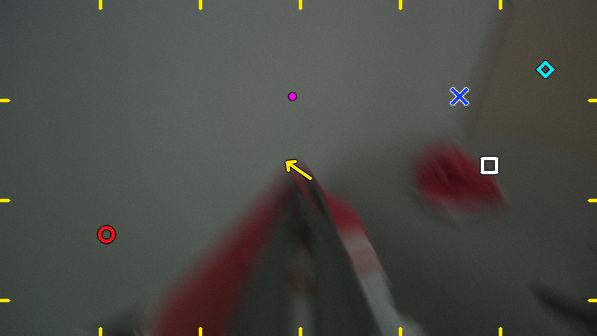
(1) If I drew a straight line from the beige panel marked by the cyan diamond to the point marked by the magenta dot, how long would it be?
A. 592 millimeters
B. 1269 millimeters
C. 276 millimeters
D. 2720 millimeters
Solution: B
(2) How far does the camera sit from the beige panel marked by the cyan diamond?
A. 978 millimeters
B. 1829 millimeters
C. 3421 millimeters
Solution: A
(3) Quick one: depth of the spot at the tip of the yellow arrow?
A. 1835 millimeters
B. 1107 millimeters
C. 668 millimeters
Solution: C
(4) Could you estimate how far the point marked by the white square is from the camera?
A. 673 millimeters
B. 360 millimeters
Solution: A
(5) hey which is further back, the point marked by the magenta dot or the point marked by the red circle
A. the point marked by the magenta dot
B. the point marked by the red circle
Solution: A
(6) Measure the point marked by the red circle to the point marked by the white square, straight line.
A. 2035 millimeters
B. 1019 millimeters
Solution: B
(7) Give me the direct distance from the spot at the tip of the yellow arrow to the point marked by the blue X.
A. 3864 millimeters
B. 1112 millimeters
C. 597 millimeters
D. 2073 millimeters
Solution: B
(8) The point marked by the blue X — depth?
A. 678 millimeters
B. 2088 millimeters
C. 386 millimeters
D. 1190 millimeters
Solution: D
